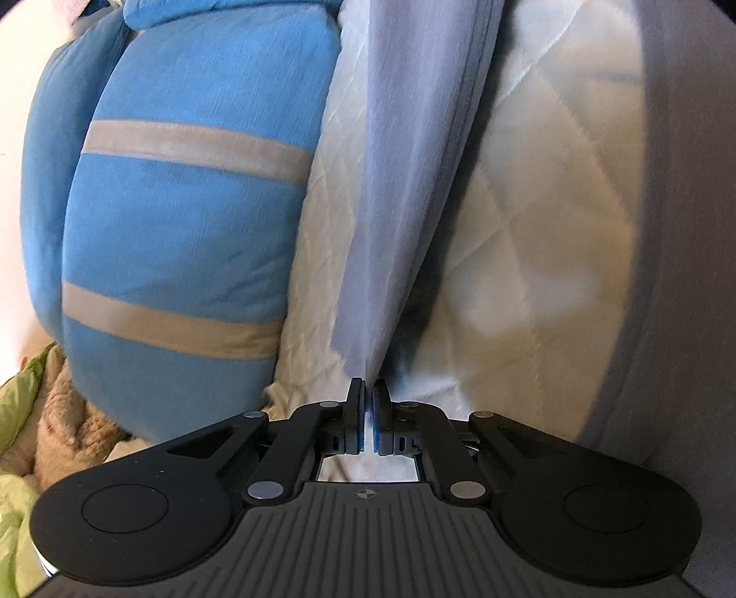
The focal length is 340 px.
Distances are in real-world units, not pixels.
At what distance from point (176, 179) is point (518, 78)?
324 mm

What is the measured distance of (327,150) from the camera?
0.302 metres

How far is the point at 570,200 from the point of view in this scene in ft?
0.278

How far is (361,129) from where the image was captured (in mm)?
241

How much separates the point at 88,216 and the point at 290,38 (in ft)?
1.010

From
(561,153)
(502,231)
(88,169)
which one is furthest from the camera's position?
(88,169)

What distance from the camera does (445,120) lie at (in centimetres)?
10.8

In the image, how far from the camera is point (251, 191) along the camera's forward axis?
318 mm

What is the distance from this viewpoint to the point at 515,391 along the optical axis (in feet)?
0.342

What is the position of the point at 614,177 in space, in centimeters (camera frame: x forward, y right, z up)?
(7.0, 6.8, 3.6)

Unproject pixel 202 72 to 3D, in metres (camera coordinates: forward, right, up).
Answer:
(0.266, -0.171, 0.252)

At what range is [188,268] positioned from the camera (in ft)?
1.056

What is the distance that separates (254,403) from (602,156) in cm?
40.2

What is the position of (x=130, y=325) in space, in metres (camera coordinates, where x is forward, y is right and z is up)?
(0.327, -0.269, -0.017)

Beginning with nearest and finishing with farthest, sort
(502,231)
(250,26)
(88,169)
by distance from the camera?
(502,231), (250,26), (88,169)

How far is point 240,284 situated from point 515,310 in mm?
300

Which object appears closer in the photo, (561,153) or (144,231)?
(561,153)

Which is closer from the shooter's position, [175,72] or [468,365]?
[468,365]

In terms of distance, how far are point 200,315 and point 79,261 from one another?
19.0 centimetres

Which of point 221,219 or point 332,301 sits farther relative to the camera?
point 221,219

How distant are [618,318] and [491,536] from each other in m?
0.062

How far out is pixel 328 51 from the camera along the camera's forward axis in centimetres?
28.1

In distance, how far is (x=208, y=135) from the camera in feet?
0.947
